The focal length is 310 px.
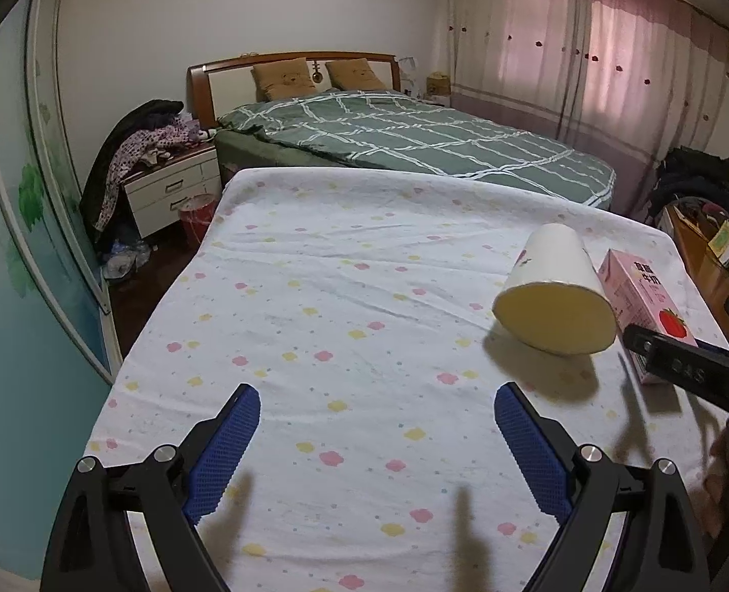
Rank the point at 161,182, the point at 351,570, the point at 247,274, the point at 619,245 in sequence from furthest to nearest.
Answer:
the point at 161,182, the point at 619,245, the point at 247,274, the point at 351,570

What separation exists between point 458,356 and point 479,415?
1.56 inches

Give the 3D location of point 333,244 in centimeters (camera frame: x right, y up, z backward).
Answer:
(-2.6, 4.3, -25.9)

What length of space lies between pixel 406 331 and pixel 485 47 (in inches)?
136.85

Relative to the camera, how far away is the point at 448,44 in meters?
2.47

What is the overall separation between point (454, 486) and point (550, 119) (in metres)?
3.18

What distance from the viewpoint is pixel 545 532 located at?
9.7 cm

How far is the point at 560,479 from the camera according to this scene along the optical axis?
0.192 feet

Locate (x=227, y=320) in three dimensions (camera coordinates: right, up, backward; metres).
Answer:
(-0.092, -0.016, -0.195)

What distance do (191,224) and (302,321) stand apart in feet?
5.28

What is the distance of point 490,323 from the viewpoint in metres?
0.20

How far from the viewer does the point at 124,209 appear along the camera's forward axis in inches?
52.32

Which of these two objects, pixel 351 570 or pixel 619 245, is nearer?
pixel 351 570

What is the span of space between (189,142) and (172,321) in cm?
179.6

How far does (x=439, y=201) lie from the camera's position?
30.9 cm

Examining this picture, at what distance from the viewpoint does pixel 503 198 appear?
0.31 metres

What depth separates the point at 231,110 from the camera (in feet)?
5.63

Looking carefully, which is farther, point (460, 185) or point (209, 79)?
point (209, 79)

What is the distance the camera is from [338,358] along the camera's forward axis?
0.578 feet

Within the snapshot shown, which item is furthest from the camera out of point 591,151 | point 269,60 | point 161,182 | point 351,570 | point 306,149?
point 591,151

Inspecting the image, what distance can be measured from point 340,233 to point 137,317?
1.42 m

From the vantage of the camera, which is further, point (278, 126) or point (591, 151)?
point (591, 151)

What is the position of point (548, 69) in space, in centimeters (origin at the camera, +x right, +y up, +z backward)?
(167.8, 212.7, -193.3)
